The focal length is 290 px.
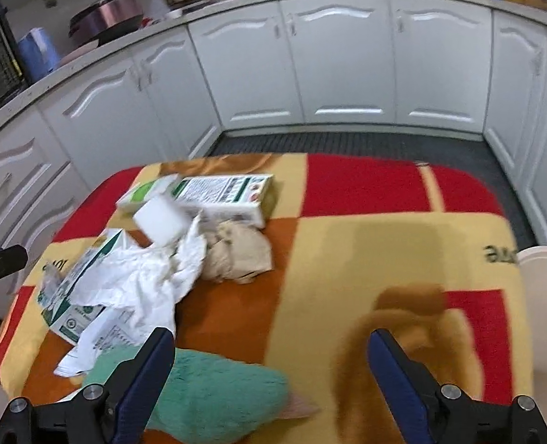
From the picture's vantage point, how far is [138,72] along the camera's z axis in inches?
35.50

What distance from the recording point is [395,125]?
1293mm

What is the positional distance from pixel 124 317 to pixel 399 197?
0.267 m

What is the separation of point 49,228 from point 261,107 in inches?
45.01

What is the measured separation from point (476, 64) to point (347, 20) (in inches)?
23.68

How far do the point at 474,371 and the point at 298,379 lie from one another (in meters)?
0.122

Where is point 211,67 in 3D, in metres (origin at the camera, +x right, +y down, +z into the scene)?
(-0.304, -0.791, 1.295)

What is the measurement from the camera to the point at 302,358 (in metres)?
0.176

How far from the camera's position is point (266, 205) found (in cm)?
26.9

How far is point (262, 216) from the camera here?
25.8cm

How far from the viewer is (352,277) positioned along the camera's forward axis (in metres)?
0.213

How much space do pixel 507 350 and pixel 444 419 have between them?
14.8 centimetres

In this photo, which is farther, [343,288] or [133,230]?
[133,230]

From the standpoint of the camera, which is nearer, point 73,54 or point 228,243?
point 228,243

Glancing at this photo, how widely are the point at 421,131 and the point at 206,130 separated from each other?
1081 mm

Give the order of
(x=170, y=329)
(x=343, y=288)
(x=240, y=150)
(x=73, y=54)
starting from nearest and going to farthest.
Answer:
(x=170, y=329)
(x=343, y=288)
(x=73, y=54)
(x=240, y=150)

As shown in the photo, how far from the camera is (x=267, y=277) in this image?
229mm

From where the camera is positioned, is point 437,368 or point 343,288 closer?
point 437,368

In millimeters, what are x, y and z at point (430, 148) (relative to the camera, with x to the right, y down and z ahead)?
(731, -365, 1189)

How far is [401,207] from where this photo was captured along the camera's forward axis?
253 millimetres

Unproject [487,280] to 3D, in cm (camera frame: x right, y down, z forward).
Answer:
(17.0, 4.1, 18.1)

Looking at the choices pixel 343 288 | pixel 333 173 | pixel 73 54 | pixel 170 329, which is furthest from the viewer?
pixel 73 54

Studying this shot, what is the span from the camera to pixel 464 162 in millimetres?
1074
